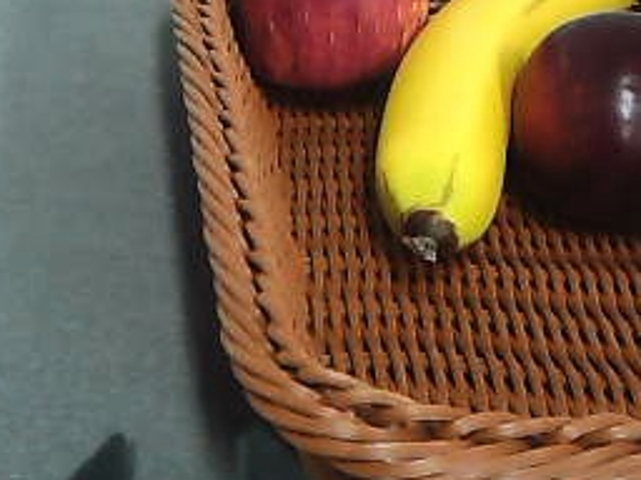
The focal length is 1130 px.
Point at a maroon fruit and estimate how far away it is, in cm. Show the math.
Position in the image: (622, 113)
Opposite edges: (615, 231), (626, 11)
Size in the image = √((626 - 615)² + (231 - 11)²) = 220 px
Physical size ≈ 6.8 cm
Depth = focal length × physical size / size in the image = 1130 × 6.8 / 220 = 34.9 cm
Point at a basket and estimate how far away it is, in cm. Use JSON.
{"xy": [296, 343], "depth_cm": 22.5}
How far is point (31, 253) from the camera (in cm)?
33.8
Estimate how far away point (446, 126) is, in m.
0.333
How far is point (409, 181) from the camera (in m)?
0.319
